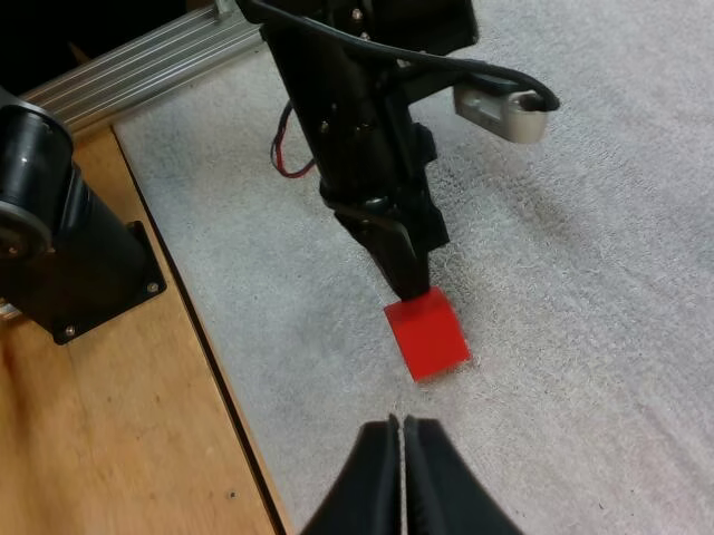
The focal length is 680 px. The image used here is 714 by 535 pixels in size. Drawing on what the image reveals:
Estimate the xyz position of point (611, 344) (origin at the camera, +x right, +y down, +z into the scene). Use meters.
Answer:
(0.158, 0.043, 0.438)

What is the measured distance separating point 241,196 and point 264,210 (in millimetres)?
27

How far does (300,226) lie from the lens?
1.765 feet

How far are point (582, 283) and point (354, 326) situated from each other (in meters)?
0.160

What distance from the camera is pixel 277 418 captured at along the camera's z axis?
0.457 meters

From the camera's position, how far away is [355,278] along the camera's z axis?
0.502m

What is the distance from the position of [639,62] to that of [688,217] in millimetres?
157

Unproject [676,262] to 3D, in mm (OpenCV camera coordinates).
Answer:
(209, -10, 459)

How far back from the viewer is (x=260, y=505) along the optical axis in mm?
429

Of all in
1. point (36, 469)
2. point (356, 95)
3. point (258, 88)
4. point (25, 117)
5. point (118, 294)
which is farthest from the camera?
point (258, 88)

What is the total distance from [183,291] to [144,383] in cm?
7.9

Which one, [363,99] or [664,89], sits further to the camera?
[664,89]

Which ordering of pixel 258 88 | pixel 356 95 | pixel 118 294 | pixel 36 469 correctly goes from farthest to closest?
pixel 258 88, pixel 118 294, pixel 36 469, pixel 356 95

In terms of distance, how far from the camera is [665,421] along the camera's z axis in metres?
0.407

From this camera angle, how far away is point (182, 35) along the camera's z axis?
67.3 cm

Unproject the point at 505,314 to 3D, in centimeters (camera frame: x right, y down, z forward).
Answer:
(9.6, 2.5, 46.3)

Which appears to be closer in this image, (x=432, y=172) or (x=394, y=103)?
(x=394, y=103)

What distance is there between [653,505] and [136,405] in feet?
1.113

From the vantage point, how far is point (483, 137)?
54.8cm

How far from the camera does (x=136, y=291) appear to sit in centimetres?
52.6

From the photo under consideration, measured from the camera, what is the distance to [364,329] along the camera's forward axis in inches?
18.84

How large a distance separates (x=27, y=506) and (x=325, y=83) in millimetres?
351

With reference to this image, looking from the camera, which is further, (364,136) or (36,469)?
(36,469)
